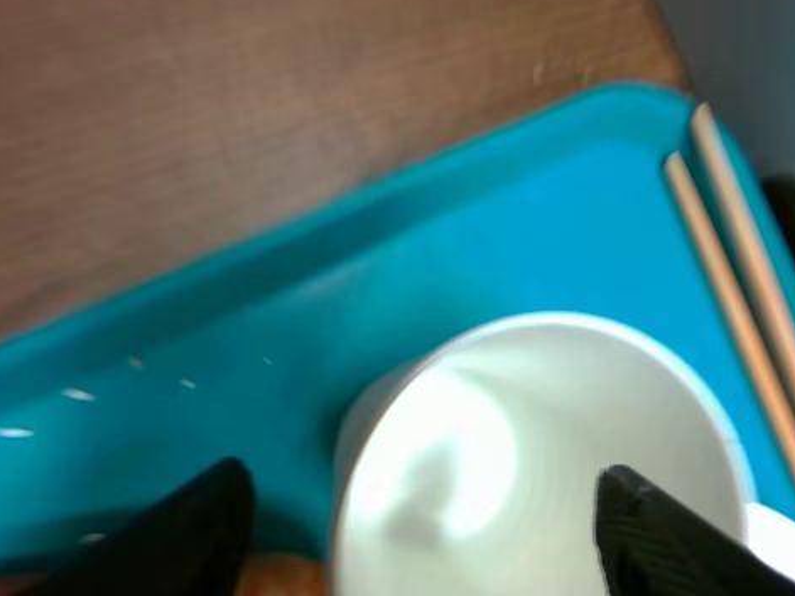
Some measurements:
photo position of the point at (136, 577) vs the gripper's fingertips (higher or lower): lower
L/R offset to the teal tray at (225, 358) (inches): left: 2.3
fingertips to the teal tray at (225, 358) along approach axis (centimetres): 6.6
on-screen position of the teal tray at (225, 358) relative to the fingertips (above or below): above
